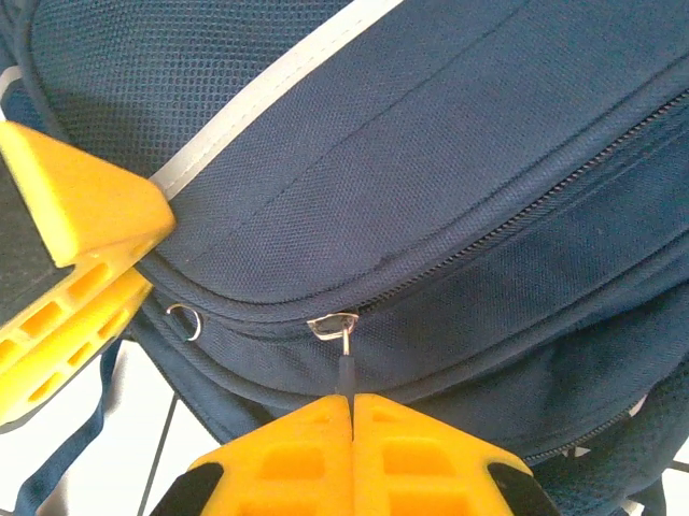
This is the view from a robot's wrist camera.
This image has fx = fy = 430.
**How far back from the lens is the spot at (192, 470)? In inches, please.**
Around 2.4 inches.

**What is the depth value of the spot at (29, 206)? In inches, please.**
Around 3.2 inches.

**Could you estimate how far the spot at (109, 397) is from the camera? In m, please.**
Around 0.230 meters.

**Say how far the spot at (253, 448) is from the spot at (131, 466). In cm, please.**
Around 19.5 centimeters.

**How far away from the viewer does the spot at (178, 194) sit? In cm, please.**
Around 11.4 centimeters.

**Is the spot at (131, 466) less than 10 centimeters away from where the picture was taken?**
No.

